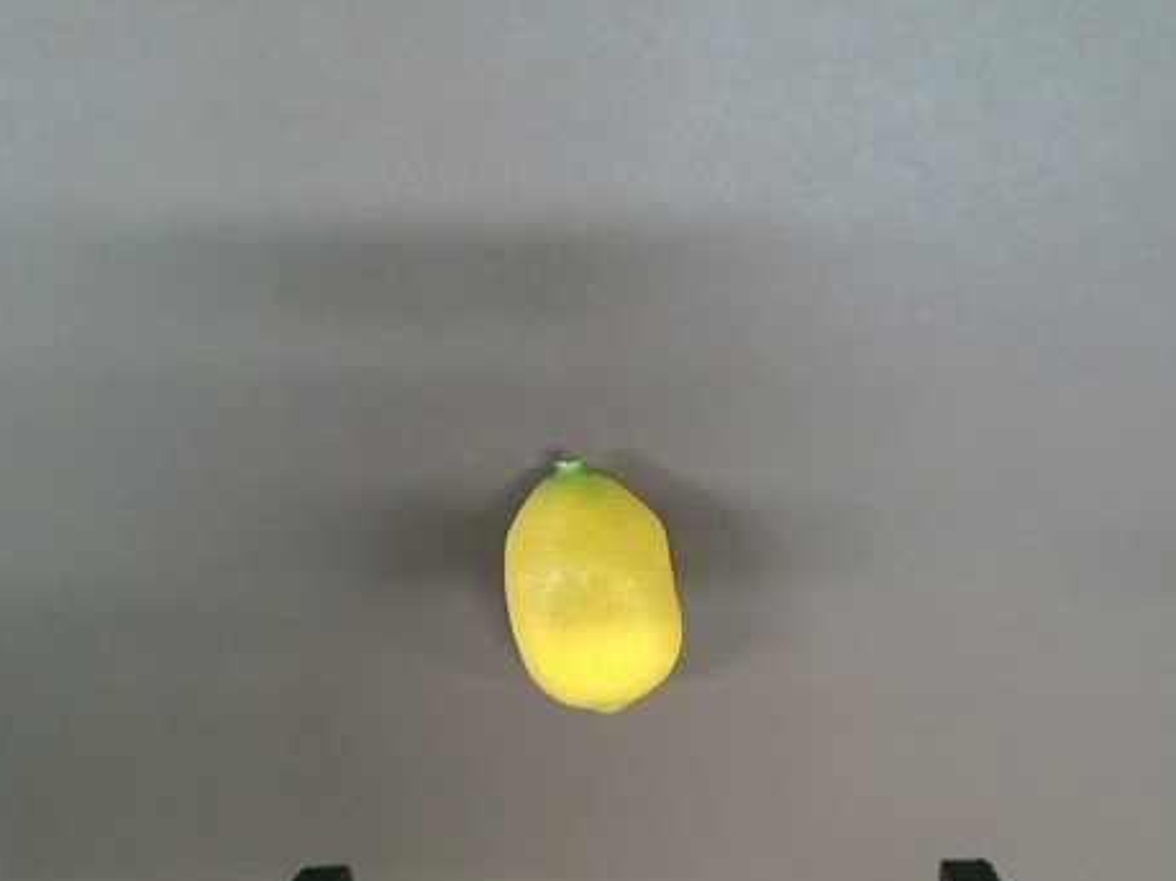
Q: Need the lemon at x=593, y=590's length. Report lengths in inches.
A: 3.6 in
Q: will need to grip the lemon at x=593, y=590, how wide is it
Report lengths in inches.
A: 2.3 in
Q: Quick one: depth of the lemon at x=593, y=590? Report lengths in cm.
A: 33.2 cm
